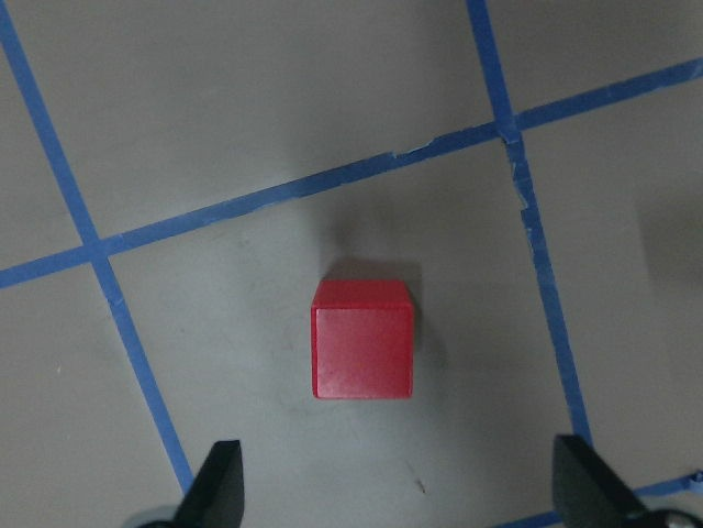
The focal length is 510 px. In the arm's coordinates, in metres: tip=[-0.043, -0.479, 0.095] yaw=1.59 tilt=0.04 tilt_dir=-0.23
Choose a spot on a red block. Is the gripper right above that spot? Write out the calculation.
Red block: at (363, 318)
Spot straight below the gripper: (383, 360)
Gap right in the image ~ -0.010 m
Gap up in the image ~ 0.020 m
Image right, in the arm's axes = (cos(yaw), sin(yaw)) = (cos(1.59), sin(1.59)) = (-0.019, 1.000)
Image up, in the arm's axes = (-sin(yaw), cos(yaw)) = (-1.000, -0.019)
Move = gap right * image right + gap up * image up = -0.010 * (-0.019, 1.000) + 0.020 * (-1.000, -0.019) = (-0.020, -0.010) m
Goal = tip + move = (-0.043, -0.479) + (-0.020, -0.010) = (-0.063, -0.489) m
Distance to move = sqrt((-0.020)**2 + (-0.010)**2) = 0.022 m
Lined up (within 0.02 m)? 0.022 >= 0.02, so no
